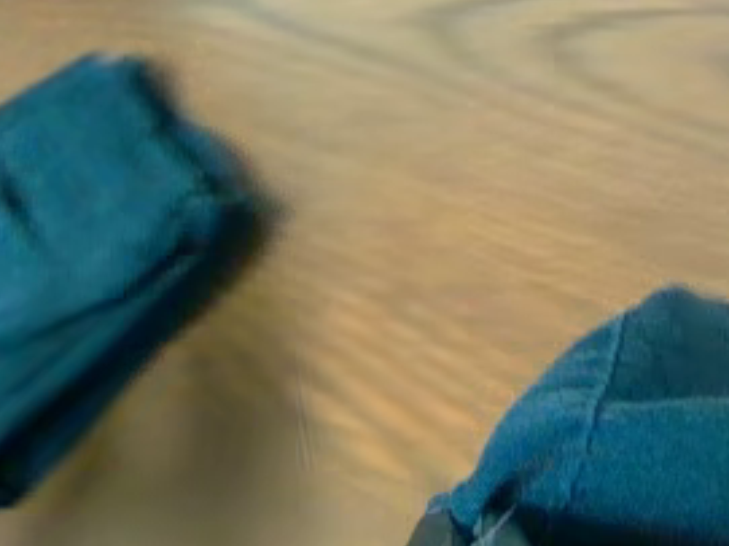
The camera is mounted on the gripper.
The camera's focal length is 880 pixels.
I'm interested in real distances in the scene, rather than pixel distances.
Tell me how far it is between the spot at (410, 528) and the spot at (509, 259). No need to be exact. 132 mm
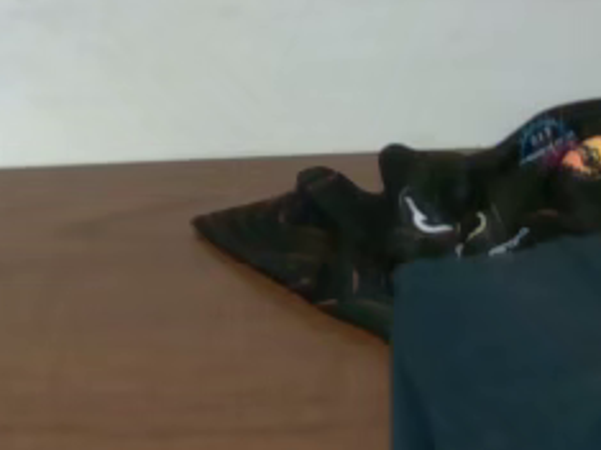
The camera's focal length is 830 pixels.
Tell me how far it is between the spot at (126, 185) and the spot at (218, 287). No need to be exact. 156 mm
